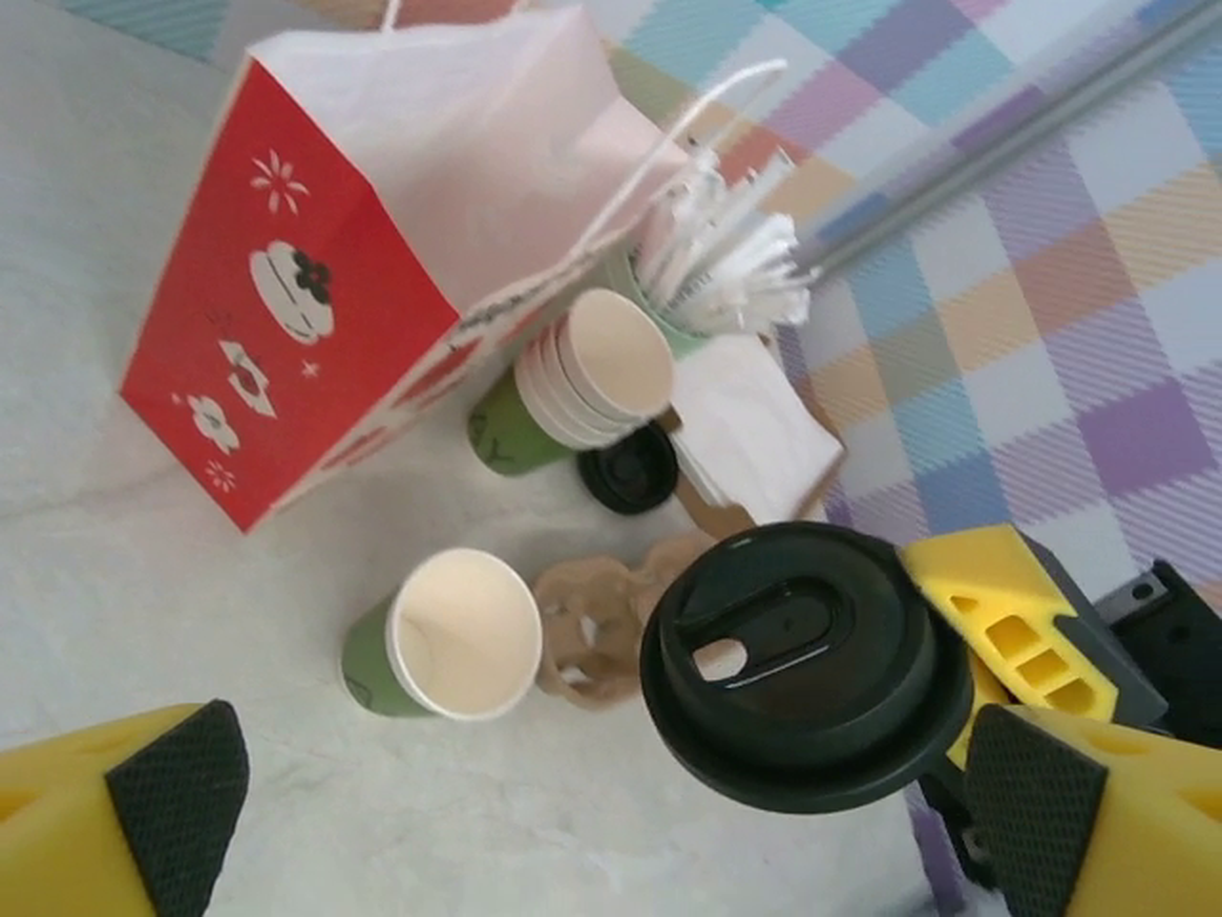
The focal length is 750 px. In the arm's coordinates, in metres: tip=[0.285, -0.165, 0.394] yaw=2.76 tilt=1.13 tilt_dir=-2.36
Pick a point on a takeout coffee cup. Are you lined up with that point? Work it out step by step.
Takeout coffee cup: pixel (442, 640)
Going straight down, the gripper lands at: (91, 856)
Offset right in the picture ≈ 0.152 m
Offset up in the picture ≈ 0.123 m
Picture right, in the arm's axes = (cos(yaw), sin(yaw)) = (cos(2.76), sin(2.76)) = (-0.928, 0.372)
Picture up, in the arm's axes = (-sin(yaw), cos(yaw)) = (-0.372, -0.928)
Move = offset right · picture right + offset up · picture up = 0.152 · (-0.928, 0.372) + 0.123 · (-0.372, -0.928) = (-0.187, -0.058) m
New position = tip + move = (0.285, -0.165) + (-0.187, -0.058) = (0.098, -0.223) m
Length of the move = √((-0.187)² + (-0.058)²) = 0.196 m
Lined up (within 0.02 m)? 0.196 ≥ 0.02, so no
